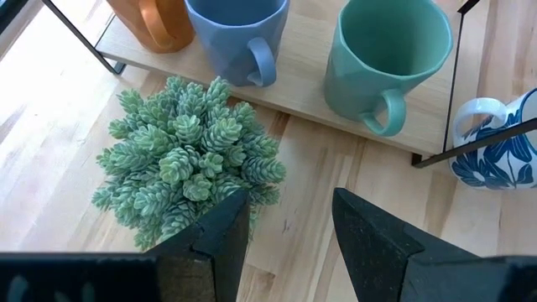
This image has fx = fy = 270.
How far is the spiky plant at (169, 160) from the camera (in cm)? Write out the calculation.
Real size ≈ 12.6 cm
Endpoints: (105, 172), (277, 142)
Size in the image = √((277 − 105)² + (172 − 142)²) = 175 px
Distance from the camera = focal length × real size ÷ size in the image = 270 × 12.6 ÷ 175 = 19.4 cm
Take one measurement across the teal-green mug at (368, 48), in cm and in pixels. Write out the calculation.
Real size ≈ 7.5 cm
Endpoints: (334, 31), (425, 79)
Size in the image = √((425 − 334)² + (79 − 31)²) = 103 px
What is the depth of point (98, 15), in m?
0.376
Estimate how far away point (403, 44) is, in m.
0.250
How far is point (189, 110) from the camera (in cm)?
20.1
